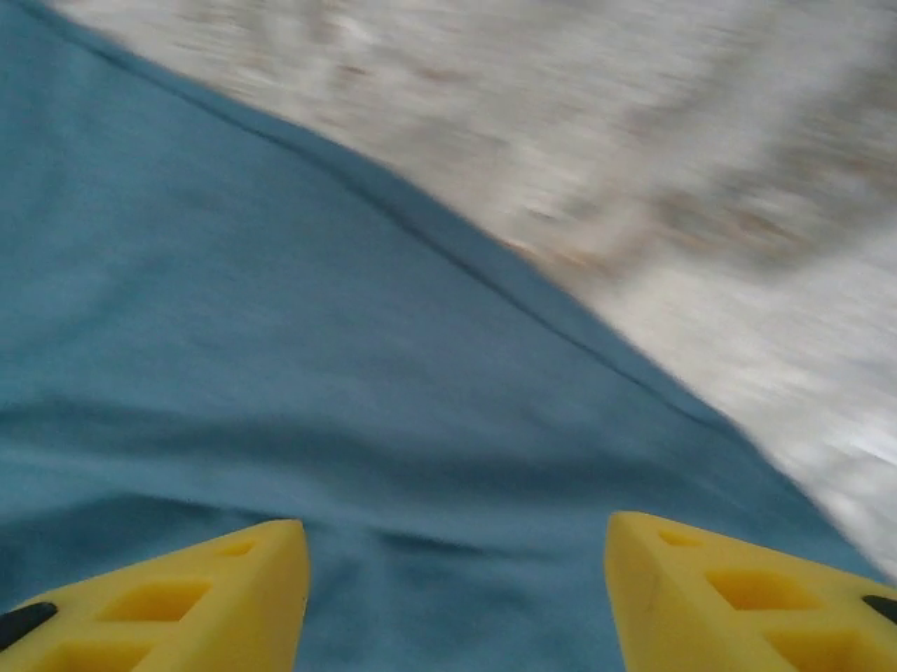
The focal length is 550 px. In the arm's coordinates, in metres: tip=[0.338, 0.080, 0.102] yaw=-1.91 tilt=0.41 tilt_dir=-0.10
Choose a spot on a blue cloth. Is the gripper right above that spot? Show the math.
Blue cloth: pixel (254, 332)
Where the gripper would land: (481, 431)
Gap right in the image: about -0.076 m
Gap up in the image: about 0.033 m
Image right, in the arm's axes = (cos(yaw), sin(yaw)) = (cos(-1.91), sin(-1.91)) = (-0.333, -0.943)
Image up, in the arm's axes = (-sin(yaw), cos(yaw)) = (0.943, -0.333)
Move = gap right * image right + gap up * image up = -0.076 * (-0.333, -0.943) + 0.033 * (0.943, -0.333) = (0.056, 0.061) m
Goal = tip + move = (0.338, 0.080) + (0.056, 0.061) = (0.394, 0.141) m
Length of the move = sqrt(0.056^2 + 0.061^2) = 0.083 m
Lined up (within 0.02 m)? 0.083 >= 0.02, so no
